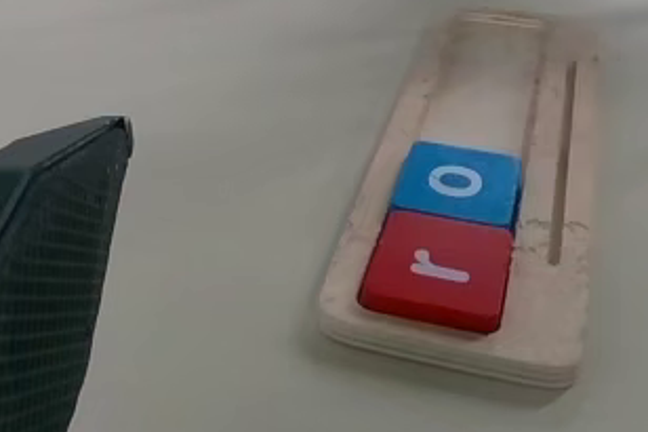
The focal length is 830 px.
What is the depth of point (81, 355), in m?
0.083
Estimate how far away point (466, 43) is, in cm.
32.4
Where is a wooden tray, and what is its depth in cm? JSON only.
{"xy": [501, 83], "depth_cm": 29.7}
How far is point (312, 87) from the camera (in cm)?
30.9
